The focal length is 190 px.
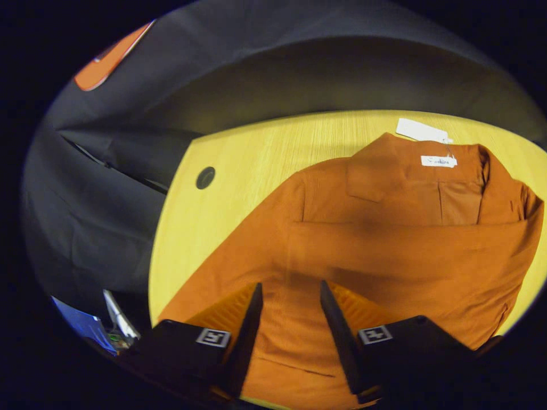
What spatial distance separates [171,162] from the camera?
0.523 m

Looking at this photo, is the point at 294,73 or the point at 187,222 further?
the point at 187,222

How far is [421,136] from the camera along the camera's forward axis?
198 millimetres

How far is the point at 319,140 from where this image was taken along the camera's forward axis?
0.283 metres

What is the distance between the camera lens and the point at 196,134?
43.1cm

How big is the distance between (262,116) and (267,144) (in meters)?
0.079

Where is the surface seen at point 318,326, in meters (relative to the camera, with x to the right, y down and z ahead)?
(0.050, 0.167, 0.171)

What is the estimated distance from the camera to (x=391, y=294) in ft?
0.465

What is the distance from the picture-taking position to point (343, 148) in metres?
0.256

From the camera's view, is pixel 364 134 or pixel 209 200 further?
pixel 209 200

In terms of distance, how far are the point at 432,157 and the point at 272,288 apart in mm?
304

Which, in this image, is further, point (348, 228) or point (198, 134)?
point (198, 134)

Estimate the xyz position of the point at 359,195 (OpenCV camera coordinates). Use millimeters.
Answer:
(105, -15, 208)

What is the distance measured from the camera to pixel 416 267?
138 mm

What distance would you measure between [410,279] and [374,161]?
0.563 feet

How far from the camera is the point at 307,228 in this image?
0.221m

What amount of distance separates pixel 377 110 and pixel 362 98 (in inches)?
1.93
